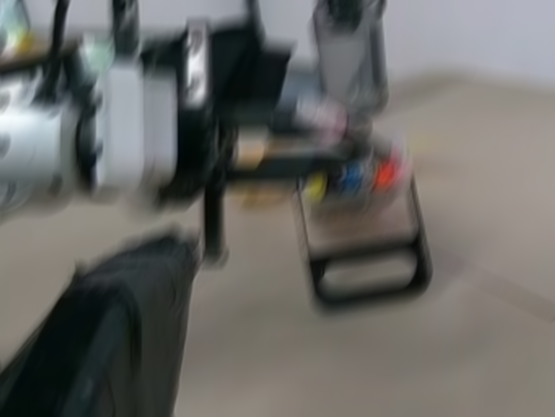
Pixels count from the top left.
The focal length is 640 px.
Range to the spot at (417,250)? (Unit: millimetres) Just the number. 390
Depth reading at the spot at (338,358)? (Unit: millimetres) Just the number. 358
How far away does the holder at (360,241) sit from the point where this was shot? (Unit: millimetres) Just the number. 408
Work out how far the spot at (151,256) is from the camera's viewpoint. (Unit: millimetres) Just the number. 93
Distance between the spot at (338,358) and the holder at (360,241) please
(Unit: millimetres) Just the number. 82
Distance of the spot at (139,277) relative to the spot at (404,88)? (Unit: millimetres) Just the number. 778
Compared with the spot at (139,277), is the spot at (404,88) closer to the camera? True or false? false
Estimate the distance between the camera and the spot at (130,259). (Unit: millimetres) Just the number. 89
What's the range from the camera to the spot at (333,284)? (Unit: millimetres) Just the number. 414
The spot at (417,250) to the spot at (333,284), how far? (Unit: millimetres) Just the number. 60
